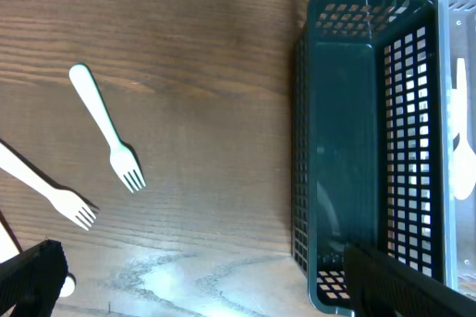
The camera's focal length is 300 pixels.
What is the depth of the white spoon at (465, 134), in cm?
36.1
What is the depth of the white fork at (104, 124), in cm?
34.5
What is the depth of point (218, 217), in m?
0.346
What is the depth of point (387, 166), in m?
0.343
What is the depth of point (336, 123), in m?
0.354
